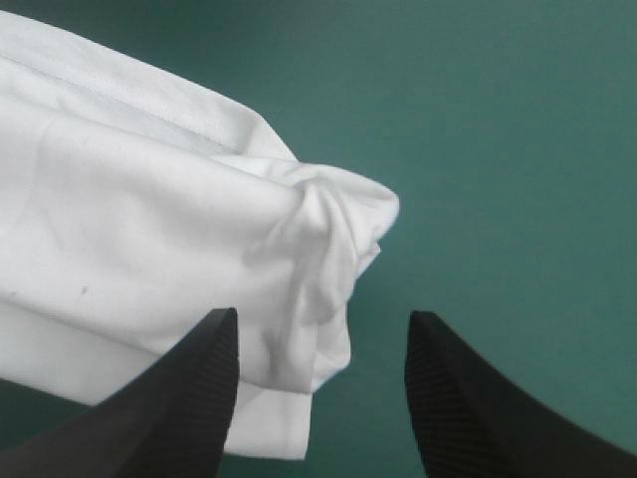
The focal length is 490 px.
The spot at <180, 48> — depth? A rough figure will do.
Roughly 24 centimetres.
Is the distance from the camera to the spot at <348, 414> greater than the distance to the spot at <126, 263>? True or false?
True
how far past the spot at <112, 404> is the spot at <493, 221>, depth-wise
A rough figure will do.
Roughly 16 centimetres.
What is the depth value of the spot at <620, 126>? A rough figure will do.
Approximately 25 centimetres.
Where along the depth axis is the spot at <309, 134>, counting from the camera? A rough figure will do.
That's 24 centimetres.
